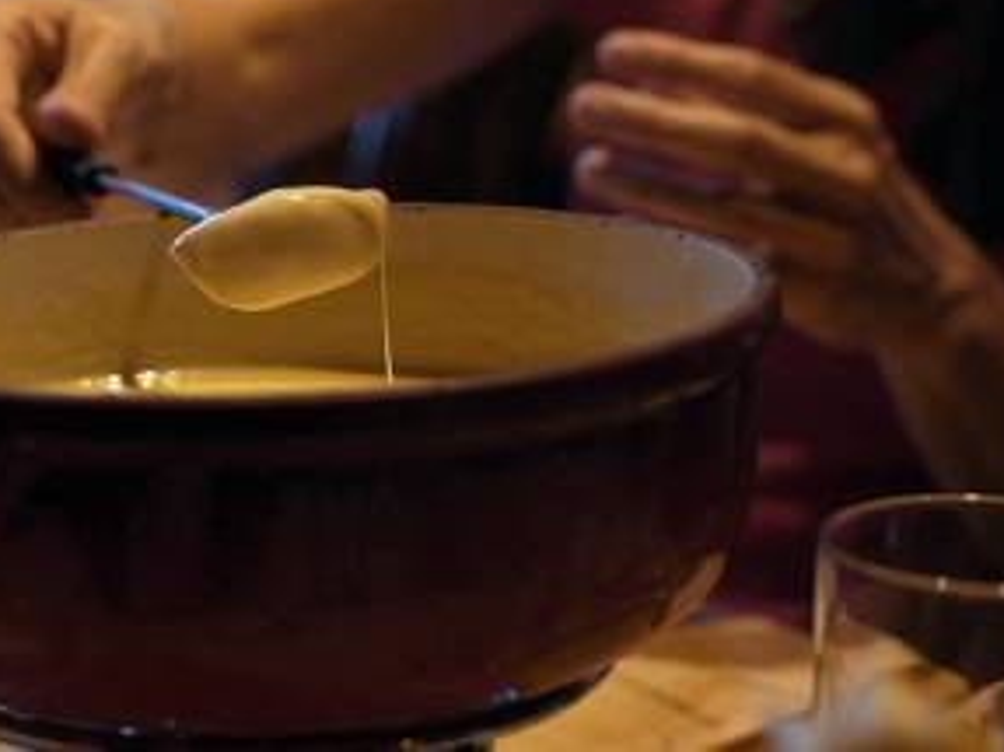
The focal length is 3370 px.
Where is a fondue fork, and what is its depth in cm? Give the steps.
Pixel: (120, 187)
Edges: (50, 162), (211, 215)
Span in pixels = sqrt((211 - 50)^2 + (215 - 162)^2) = 169 px
Actual span: about 4.8 cm
Distance = focal length * actual span / span in pixels = 3370 * 4.8 / 169 = 95.7 cm
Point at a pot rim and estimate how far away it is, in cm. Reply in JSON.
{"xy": [285, 407], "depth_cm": 67.0}
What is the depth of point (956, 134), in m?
1.23
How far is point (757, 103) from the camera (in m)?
1.08
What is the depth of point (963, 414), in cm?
114.0
